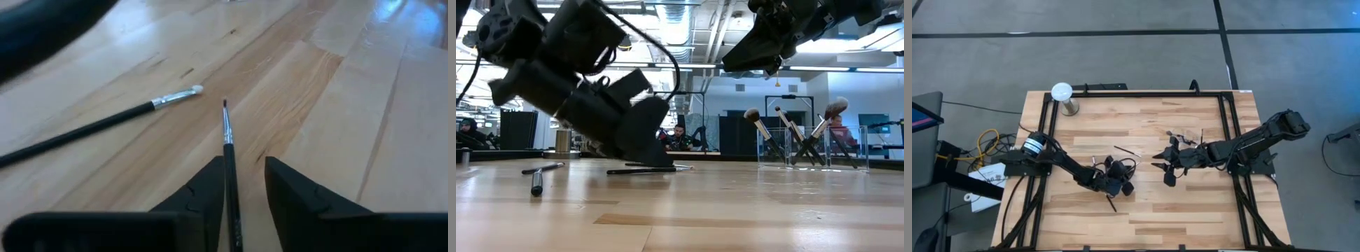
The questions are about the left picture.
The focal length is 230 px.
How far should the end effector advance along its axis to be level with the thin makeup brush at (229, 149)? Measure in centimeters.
I'd say 2.6 cm.
